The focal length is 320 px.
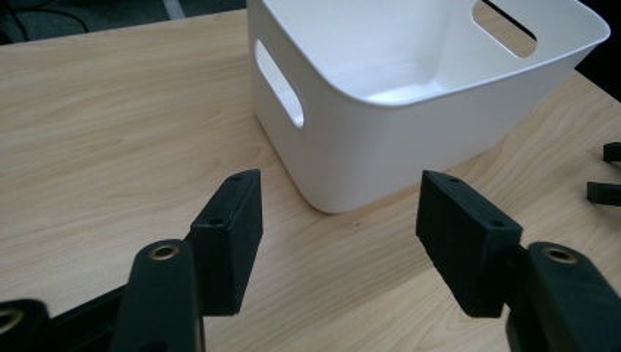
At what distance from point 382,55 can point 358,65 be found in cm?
3.6

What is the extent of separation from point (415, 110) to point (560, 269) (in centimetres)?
12.7

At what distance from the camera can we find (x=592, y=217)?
0.334 metres

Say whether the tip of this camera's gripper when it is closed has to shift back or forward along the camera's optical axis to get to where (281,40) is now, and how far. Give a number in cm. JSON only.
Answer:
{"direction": "forward", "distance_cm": 8.6}

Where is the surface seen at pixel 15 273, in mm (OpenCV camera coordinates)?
(-214, 70, 229)

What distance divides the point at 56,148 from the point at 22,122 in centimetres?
4.8

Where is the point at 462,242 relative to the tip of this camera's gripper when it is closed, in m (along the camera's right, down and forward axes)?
(0.029, 0.009, -0.034)

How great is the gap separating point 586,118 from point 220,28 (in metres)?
0.504

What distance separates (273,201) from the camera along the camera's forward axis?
0.290 metres

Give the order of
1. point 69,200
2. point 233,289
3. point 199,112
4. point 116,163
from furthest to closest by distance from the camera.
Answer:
point 199,112, point 116,163, point 69,200, point 233,289

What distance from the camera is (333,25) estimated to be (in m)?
0.325

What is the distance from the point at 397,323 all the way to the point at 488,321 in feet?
0.258

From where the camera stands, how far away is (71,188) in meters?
0.269

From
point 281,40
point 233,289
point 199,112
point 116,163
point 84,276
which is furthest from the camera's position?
point 199,112

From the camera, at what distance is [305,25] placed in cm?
30.8

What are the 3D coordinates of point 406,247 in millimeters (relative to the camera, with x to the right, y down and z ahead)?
(86, 63, 285)

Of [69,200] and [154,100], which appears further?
[154,100]

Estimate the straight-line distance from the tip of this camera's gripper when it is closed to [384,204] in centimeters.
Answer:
20.2

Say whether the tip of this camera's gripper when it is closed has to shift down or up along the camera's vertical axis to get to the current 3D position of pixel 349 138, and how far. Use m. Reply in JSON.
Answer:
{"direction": "up", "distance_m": 0.030}

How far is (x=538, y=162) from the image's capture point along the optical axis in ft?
1.204

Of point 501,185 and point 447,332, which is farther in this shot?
point 501,185

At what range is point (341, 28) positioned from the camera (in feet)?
1.095

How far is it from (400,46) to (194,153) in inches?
10.87

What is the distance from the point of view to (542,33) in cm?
29.2

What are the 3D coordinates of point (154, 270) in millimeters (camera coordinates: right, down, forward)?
(-31, 19, 63)

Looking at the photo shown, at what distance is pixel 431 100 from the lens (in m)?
0.173

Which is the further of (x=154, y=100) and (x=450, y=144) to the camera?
(x=154, y=100)
